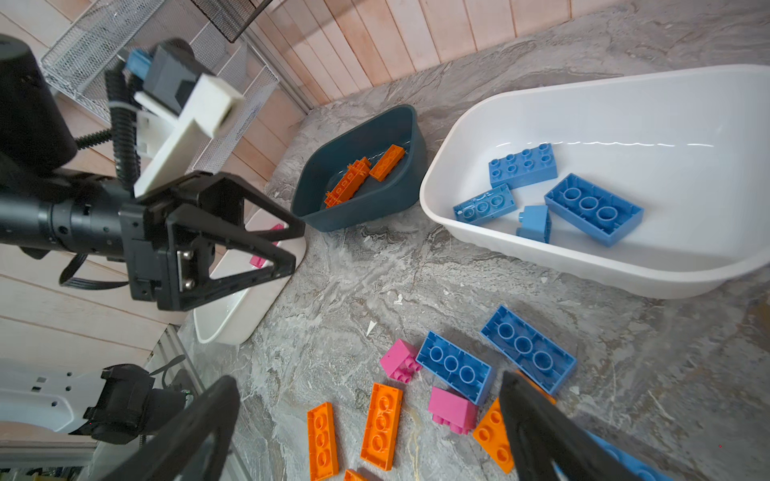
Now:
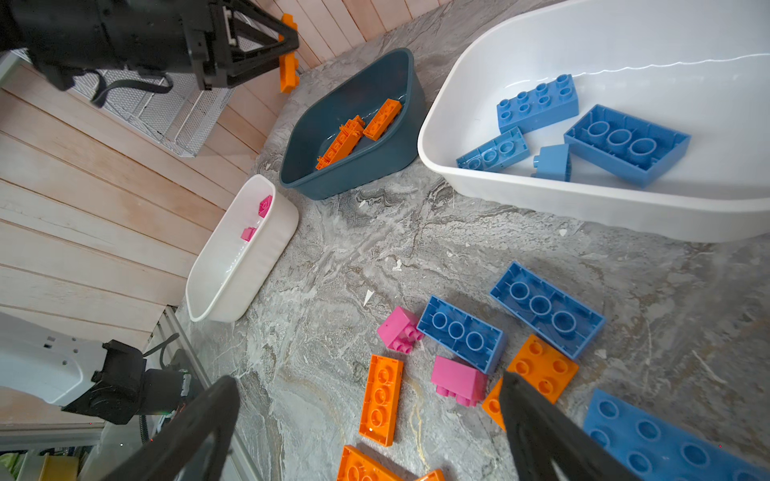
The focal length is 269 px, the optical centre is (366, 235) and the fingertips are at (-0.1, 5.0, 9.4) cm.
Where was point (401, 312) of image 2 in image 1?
[401, 344]
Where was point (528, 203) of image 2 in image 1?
[514, 253]
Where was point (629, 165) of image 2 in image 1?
[596, 228]
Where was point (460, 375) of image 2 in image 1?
[454, 405]
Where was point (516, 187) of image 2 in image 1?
[503, 242]
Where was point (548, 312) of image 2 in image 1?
[529, 351]
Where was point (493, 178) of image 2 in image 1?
[485, 233]
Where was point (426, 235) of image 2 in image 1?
[425, 273]
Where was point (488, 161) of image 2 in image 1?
[481, 212]
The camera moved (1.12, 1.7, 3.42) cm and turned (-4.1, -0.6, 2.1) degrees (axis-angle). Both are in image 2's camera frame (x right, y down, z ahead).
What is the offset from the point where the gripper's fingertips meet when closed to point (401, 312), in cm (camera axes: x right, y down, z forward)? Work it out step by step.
Match in image 1: (401, 344)
Lens distortion: small
Corrected for the turn = (401, 344) rotated by (4.1, 0.6, -2.1) degrees = (406, 321)
Disparity in y = 321 - 312 = 9 px, too small to triangulate
Depth ≈ 24.5 cm
Right of the camera ≈ 3.2 cm
Down from the camera ≈ 6.5 cm
Offset = (right, down, depth) - fingertips = (3.2, 6.5, 24.5) - (-0.1, 5.0, 9.4) = (3.3, 1.5, 15.1) cm
Between the fingers? no
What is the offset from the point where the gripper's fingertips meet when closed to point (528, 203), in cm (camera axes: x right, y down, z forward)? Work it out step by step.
Match in image 1: (514, 253)
Lens distortion: small, but non-square pixels can throw off triangulation
Depth ≈ 22.0 cm
Right of the camera = (x - centre x) × depth / focal length = (528 - 366) × 22.0 / 269 = 13.2 cm
Down from the camera = (y - centre y) × depth / focal length = (203 - 235) × 22.0 / 269 = -2.6 cm
Offset = (right, down, depth) - fingertips = (13.2, -2.6, 22.0) - (-0.1, 5.0, 9.4) = (13.3, -7.6, 12.6) cm
Between the fingers? no
